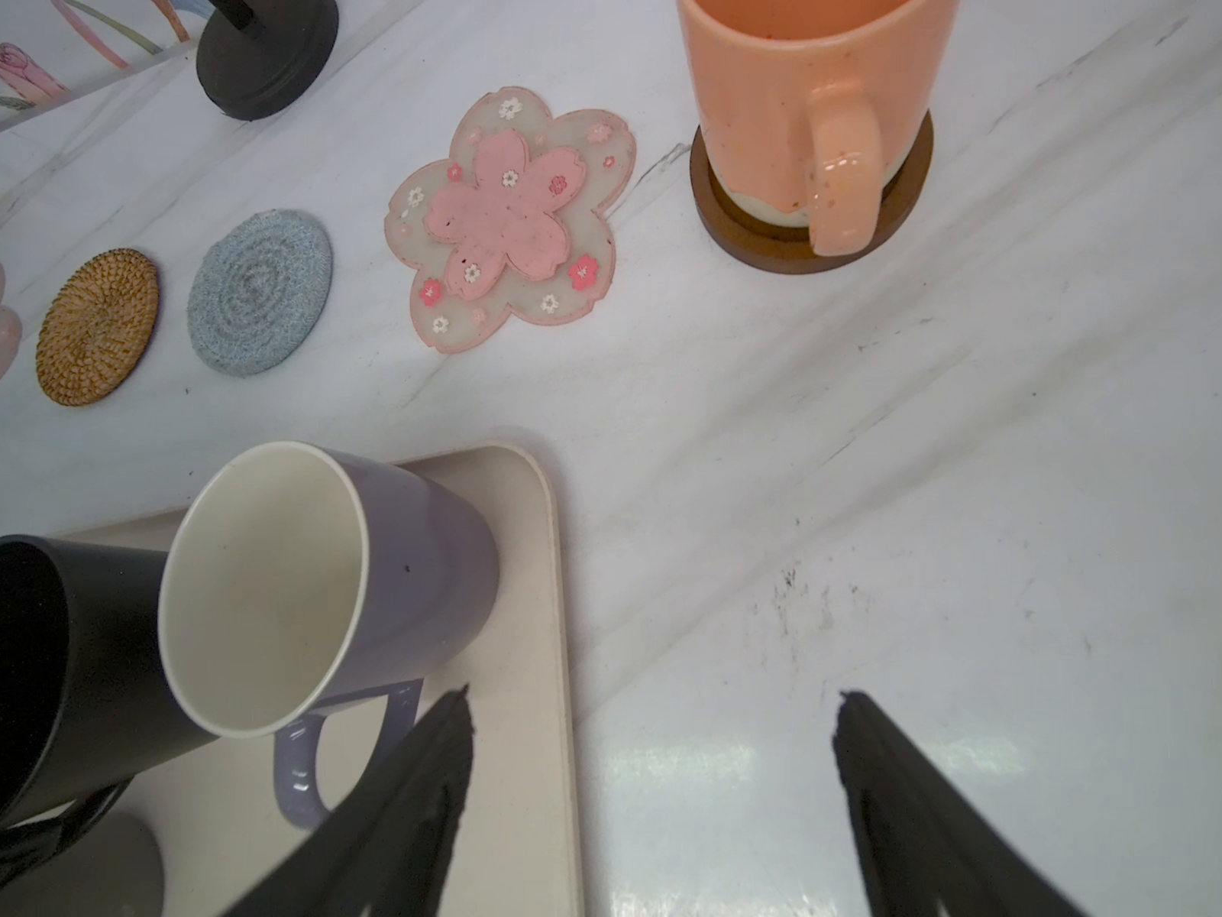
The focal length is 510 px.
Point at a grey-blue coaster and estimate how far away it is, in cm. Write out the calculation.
Pixel: (260, 288)
Edges: (219, 371), (299, 212)
Apparent size = sqrt((299 - 219)**2 + (371 - 212)**2) = 178 px
Physical size ~ 10.4 cm
Depth = focal length * physical size / apparent size = 510 * 10.4 / 178 = 29.8 cm
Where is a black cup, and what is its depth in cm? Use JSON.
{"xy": [61, 714], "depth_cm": 15.9}
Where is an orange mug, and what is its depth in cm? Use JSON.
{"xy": [815, 74], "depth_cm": 14.9}
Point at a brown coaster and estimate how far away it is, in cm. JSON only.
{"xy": [101, 313], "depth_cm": 35.3}
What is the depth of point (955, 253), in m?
0.222
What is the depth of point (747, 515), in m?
0.220
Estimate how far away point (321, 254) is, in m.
0.311
